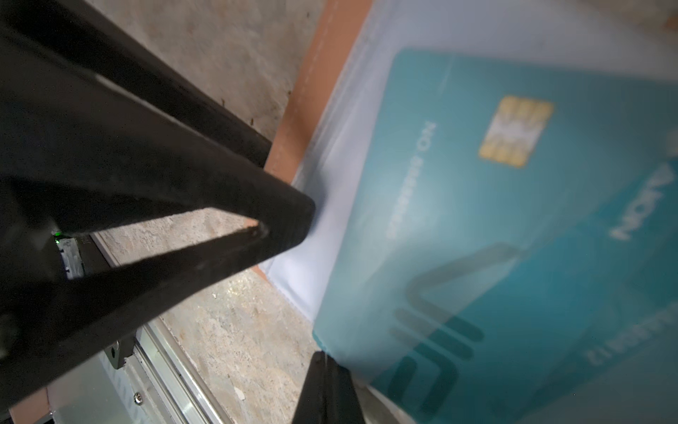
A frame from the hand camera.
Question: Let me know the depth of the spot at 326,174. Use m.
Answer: Approximately 0.077 m.

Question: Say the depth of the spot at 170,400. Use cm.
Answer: 18.4 cm from the camera.

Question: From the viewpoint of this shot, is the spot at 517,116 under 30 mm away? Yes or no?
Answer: No

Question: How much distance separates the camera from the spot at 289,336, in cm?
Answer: About 11.0 cm from the camera.

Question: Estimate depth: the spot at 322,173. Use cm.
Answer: Looks like 7.8 cm.

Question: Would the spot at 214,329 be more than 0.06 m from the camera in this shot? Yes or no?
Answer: Yes

